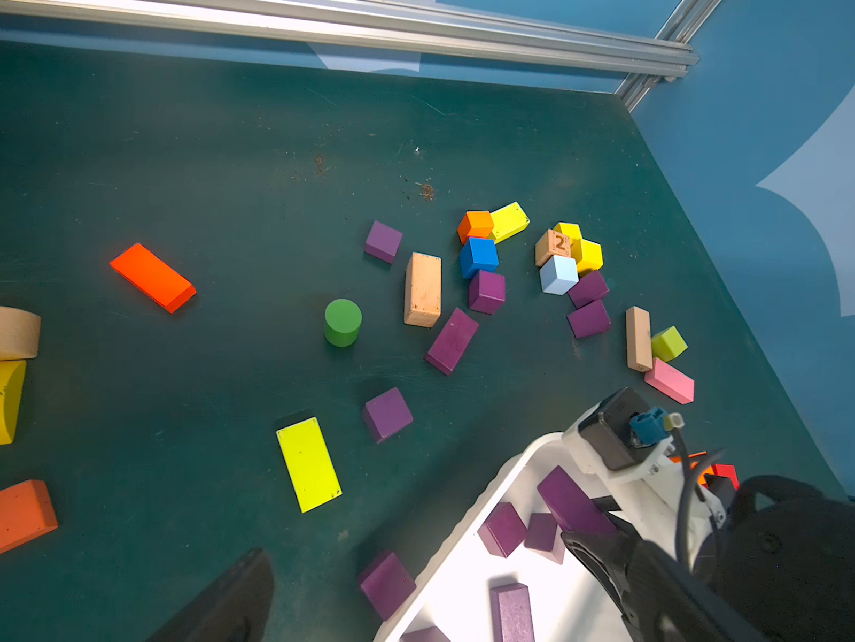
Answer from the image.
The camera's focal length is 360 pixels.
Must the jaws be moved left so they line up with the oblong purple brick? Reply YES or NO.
NO

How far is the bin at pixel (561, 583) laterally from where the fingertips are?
That's 0.099 m right.

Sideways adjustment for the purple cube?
0.045 m left, more or less.

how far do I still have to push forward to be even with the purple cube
About 0.089 m.

